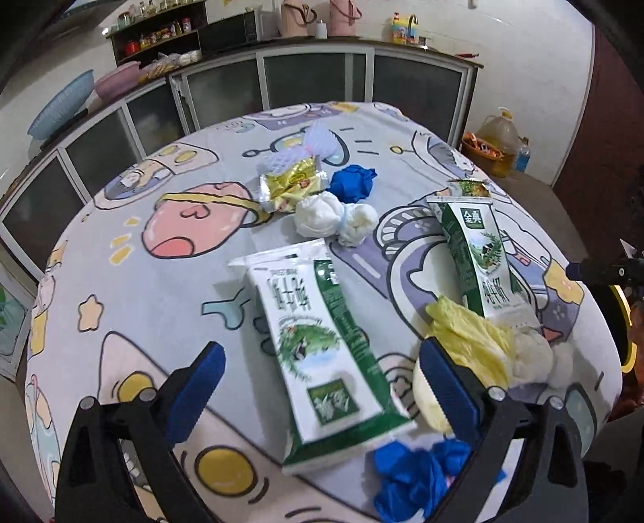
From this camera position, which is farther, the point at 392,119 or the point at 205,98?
the point at 205,98

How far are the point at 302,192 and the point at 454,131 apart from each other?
3.986 feet

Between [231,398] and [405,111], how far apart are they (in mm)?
1359

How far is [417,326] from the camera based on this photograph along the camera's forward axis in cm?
19.4

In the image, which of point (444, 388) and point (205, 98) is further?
point (205, 98)

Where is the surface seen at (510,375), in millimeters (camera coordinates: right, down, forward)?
(145, 79, 138)

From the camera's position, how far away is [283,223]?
0.266m

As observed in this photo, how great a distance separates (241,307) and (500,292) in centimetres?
24.1

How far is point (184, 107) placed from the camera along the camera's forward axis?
1199mm

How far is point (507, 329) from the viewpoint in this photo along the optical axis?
0.161 m

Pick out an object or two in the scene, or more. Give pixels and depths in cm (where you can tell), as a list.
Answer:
- flattened green-and-white milk carton (322, 346): 16.5 cm
- trash bin (624, 322)
- blue wad (352, 183): 26.7 cm
- gold wrapper (290, 185): 25.4 cm
- cartoon cloth (161, 282): 22.2 cm
- white wad (334, 217): 22.4 cm

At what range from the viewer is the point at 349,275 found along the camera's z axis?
225 millimetres

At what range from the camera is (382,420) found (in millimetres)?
131

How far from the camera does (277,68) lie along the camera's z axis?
3.107 feet

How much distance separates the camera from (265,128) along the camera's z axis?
0.436 meters

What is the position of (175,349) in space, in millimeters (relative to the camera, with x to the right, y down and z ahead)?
(-128, 66, 182)

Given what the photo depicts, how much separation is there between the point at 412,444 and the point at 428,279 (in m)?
0.150

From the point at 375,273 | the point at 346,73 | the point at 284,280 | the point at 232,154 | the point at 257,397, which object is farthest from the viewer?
the point at 346,73
